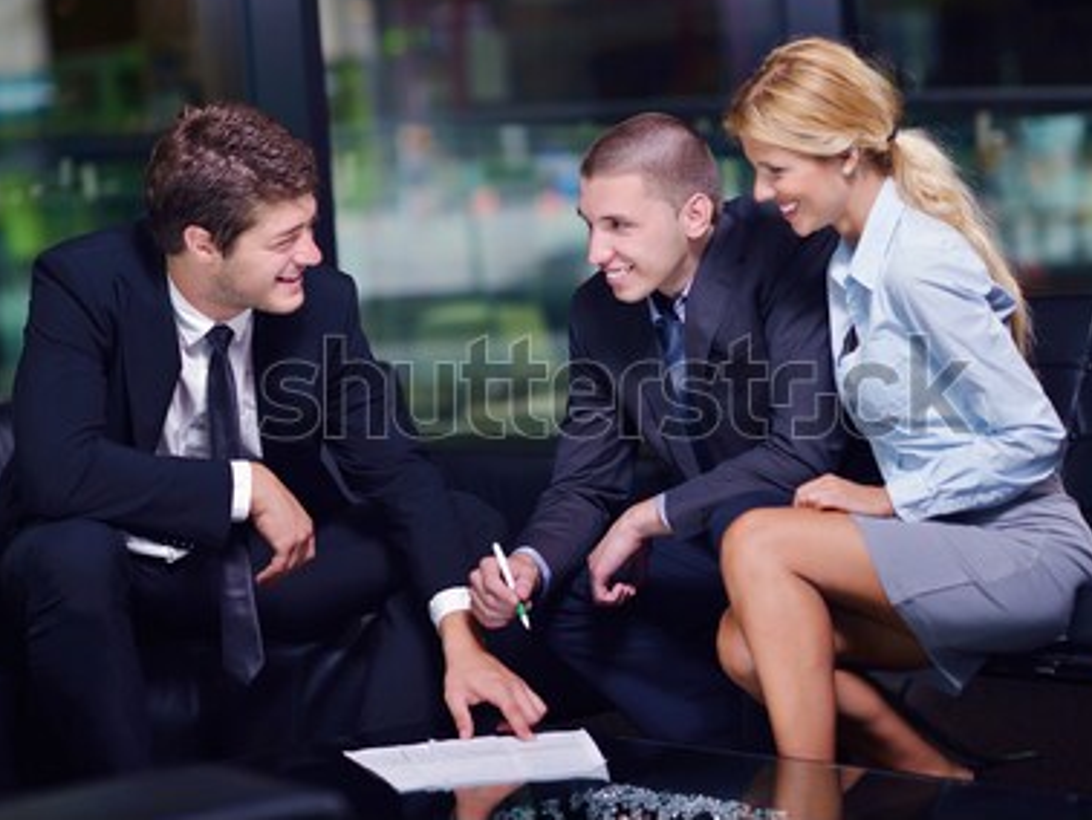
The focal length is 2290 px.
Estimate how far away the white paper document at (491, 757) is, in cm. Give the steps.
Edges: (366, 770), (602, 754)
Physical size ≈ 29.5 cm
Size in pixels = √((602 − 366)² + (770 − 754)²) = 237 px
Depth = focal length × physical size ÷ size in pixels = 2290 × 29.5 ÷ 237 = 285.0 cm
